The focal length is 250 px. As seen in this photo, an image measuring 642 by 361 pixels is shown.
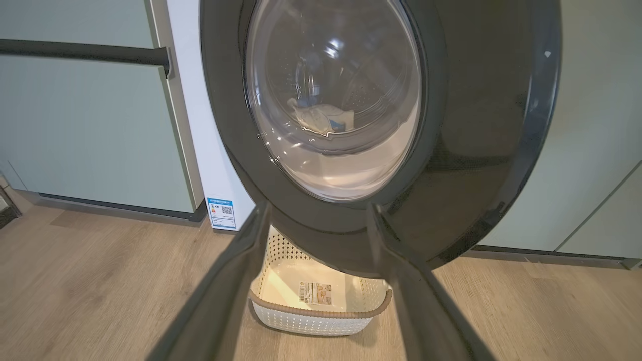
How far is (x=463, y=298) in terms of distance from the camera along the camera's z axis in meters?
0.630

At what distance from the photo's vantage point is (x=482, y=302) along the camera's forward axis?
629mm

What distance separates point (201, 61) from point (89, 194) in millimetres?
555

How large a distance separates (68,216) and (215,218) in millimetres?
510

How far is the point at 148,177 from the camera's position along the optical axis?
60.3 cm

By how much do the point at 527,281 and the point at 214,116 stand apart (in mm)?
939

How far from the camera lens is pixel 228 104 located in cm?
43.7

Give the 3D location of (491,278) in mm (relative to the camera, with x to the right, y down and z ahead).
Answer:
(489, 299, 695)

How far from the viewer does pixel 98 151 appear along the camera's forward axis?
22.08 inches

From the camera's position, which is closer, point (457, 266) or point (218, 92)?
point (218, 92)

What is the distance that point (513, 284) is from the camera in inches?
27.01

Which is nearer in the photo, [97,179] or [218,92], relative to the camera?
[218,92]

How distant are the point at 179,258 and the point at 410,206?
0.661m

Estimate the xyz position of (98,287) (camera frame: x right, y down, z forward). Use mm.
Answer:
(-543, 277, 578)

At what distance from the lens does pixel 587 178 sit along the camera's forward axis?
540 mm

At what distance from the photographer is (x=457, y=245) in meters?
0.207

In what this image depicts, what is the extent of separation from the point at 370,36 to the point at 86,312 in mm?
825

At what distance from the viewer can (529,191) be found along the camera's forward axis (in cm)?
56.7

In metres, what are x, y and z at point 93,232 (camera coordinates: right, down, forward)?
(-0.672, 0.174, 0.704)

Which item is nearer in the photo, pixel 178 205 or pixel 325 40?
pixel 325 40

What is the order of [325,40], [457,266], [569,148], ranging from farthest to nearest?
[457,266] > [569,148] > [325,40]

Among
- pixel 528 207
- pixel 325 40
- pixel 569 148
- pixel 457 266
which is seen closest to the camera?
pixel 325 40

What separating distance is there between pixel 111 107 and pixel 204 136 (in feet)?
0.637
